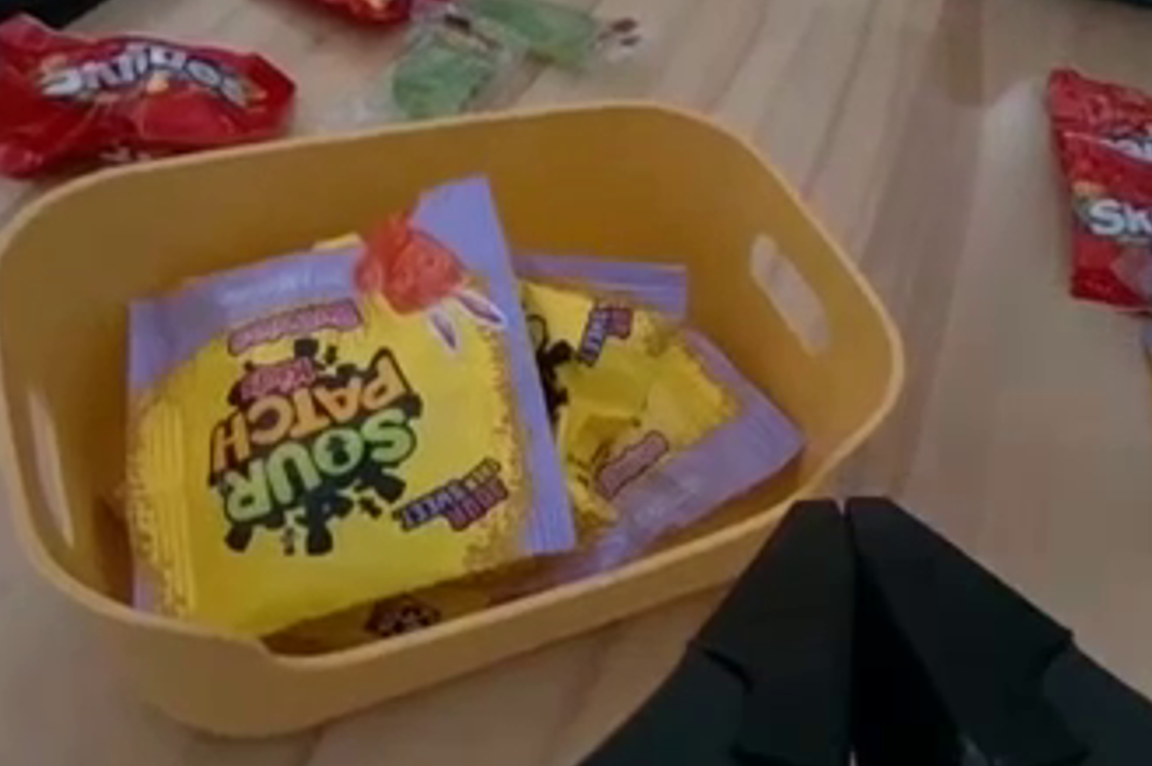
1. A robot computes the horizontal offset from the yellow candy packet at (344, 480) to the red candy packet at (110, 99) in image pixels, with x increasing rightward. Is that offset negative or positive?
negative
2. Of the yellow candy packet at (344, 480) or the red candy packet at (110, 99), which one would someone be wrong to call the one on the left in this photo?
the yellow candy packet
